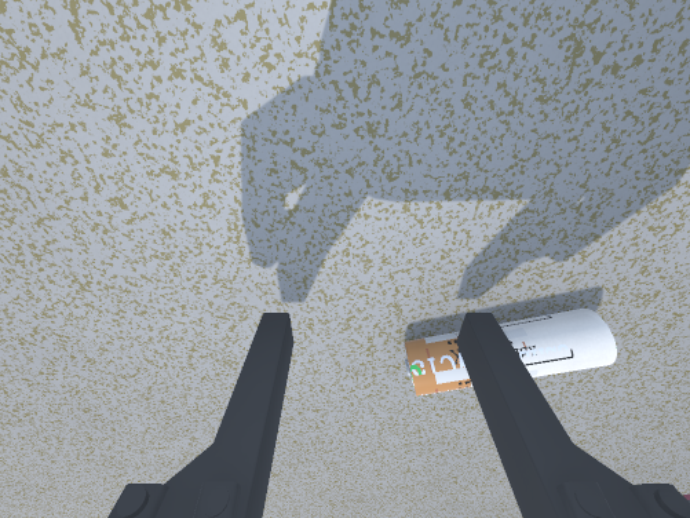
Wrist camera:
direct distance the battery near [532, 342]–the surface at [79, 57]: 153 millimeters.
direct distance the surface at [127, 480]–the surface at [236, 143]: 255 millimeters.
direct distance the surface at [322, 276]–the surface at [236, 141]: 50 millimeters.
